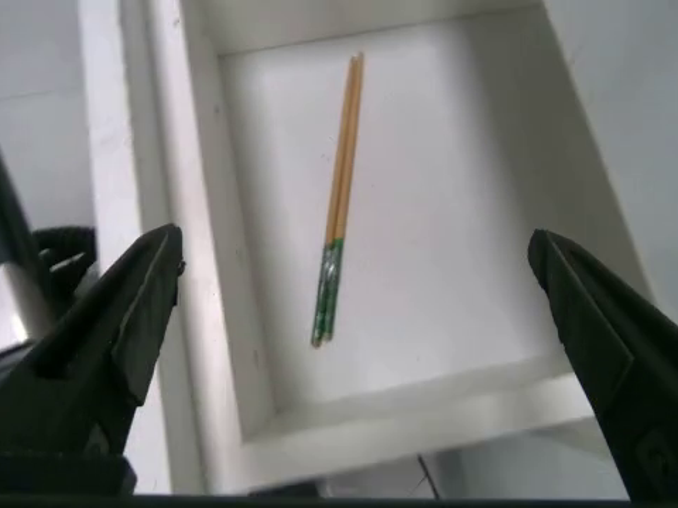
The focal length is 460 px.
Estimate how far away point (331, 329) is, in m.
0.331
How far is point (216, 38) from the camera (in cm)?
35.7
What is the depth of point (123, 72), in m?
0.198
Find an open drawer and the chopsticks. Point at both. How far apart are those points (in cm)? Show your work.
Open drawer: pixel (482, 282), depth ≈ 33.5 cm
Chopsticks: pixel (342, 198), depth ≈ 35.4 cm
Gap in the image plane ≈ 12.0 cm
Depth gap = 35.4 − 33.5 = 1.9 cm
Distance = √(gap in the image plane² + depth gap²) = √(12.0² + 1.9²) = 12.1 cm
